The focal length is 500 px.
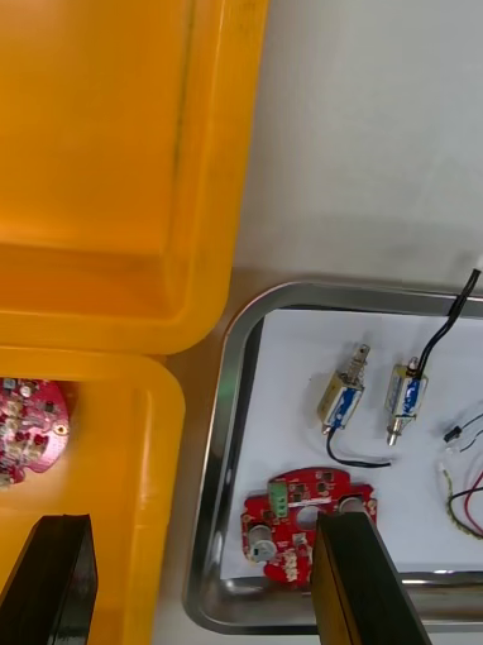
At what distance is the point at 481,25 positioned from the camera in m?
0.229

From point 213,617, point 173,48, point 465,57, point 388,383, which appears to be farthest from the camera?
point 213,617

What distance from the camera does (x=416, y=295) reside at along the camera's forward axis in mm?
250

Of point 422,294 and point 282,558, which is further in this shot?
point 282,558

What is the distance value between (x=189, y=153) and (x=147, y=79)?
0.042m

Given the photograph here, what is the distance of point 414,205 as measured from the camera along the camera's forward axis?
0.863 feet

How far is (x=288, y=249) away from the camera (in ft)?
0.862

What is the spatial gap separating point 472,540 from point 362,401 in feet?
0.542

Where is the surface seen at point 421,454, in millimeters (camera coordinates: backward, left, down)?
(-337, -117, 86)

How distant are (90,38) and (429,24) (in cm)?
15.4

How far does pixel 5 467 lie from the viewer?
0.908 feet

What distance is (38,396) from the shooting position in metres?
0.259

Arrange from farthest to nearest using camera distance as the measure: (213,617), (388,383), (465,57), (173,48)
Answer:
(213,617) → (388,383) → (465,57) → (173,48)

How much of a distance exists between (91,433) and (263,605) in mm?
178

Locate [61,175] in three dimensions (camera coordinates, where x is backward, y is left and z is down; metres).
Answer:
(-0.226, 0.085, -0.070)

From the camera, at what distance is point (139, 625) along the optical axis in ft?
0.890

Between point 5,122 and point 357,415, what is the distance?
25.2cm

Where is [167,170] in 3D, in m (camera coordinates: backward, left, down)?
(-0.233, 0.035, -0.073)

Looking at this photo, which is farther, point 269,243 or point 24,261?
point 269,243

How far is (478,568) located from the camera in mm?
399

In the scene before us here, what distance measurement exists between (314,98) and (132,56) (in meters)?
0.086

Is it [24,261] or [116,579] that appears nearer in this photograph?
[24,261]

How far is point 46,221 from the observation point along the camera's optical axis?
0.234 metres
